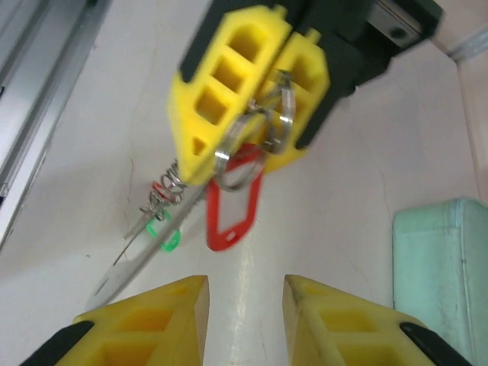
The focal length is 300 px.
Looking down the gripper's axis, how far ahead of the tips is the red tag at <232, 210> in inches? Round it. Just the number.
7
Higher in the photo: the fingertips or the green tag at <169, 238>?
the green tag at <169, 238>
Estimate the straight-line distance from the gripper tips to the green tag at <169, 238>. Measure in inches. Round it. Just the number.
7
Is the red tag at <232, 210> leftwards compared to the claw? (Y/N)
Y
